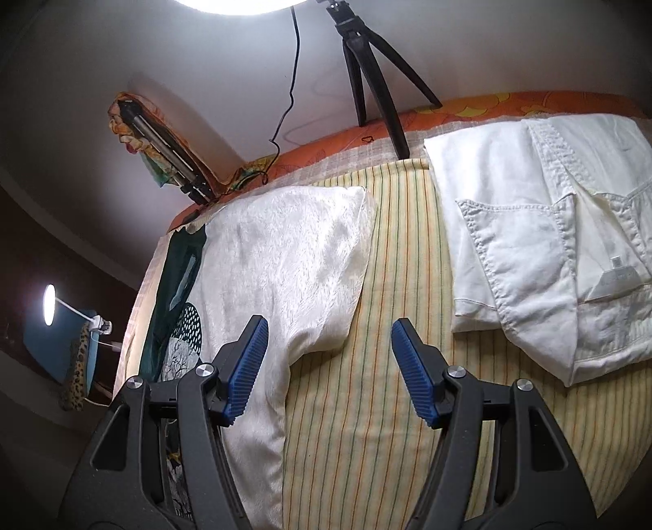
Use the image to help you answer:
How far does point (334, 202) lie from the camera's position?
0.27 meters

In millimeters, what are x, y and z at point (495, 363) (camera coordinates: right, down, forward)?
(112, 69, 127)

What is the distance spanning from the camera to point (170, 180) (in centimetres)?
45.7

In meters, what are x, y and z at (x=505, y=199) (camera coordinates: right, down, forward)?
(0.129, -0.042, 0.144)

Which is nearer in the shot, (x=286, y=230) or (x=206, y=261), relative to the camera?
(x=286, y=230)

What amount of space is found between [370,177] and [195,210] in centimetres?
44.1

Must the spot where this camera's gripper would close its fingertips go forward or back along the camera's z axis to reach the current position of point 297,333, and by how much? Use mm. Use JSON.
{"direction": "forward", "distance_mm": 62}

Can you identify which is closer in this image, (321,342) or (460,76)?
(321,342)

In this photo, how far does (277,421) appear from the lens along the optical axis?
7.03 inches

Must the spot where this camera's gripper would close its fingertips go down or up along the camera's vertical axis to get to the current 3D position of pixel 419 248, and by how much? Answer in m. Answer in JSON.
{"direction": "up", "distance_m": 0.044}

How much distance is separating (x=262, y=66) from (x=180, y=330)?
0.41 metres

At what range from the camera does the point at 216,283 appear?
0.32m

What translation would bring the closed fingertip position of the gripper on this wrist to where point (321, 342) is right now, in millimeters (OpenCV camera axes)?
(-4, 29, 59)

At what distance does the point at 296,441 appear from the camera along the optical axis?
0.17 meters

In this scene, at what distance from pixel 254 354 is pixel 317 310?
0.11m

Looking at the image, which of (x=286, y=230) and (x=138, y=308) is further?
(x=138, y=308)

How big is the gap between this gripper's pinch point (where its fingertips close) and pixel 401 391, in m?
0.08

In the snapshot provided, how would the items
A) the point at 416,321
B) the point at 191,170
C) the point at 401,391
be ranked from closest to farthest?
the point at 401,391 → the point at 416,321 → the point at 191,170

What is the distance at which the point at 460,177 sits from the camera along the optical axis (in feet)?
0.57

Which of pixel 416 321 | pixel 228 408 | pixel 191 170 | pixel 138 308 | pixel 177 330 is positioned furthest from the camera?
pixel 138 308

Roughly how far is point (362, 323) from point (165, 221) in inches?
31.63

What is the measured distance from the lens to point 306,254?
0.834ft

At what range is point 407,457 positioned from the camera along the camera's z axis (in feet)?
0.41

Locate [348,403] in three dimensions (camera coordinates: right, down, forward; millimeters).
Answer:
(17, 109, 167)

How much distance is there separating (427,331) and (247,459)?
0.642 ft

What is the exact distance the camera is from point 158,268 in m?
0.53

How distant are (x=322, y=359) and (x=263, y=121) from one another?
37.9 centimetres
